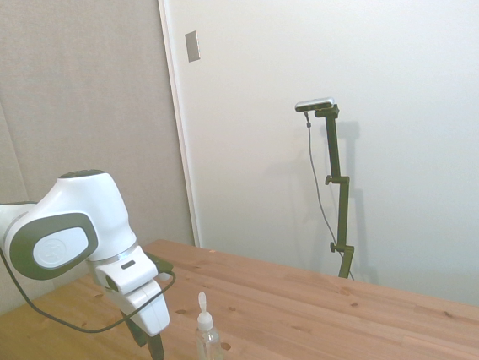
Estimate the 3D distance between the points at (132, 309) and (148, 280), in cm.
6.3
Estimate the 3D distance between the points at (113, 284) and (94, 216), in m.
0.104
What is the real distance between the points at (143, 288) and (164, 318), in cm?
5.7
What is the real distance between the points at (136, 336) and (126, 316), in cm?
4.9
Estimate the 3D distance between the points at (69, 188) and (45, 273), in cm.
11.8
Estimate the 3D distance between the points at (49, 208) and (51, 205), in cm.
0.5
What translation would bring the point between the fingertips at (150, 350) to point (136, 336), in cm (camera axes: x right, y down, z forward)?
-3.1, -1.7, 1.9
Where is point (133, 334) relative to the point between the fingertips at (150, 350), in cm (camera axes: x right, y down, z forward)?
-3.5, -2.4, 1.5
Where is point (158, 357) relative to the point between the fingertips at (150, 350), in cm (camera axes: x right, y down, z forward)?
2.0, -0.7, -4.1
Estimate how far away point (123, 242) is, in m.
0.514
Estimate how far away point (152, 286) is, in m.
0.498
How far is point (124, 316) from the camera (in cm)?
62.0
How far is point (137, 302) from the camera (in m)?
0.480
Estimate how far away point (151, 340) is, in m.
0.550
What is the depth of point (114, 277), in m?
0.485
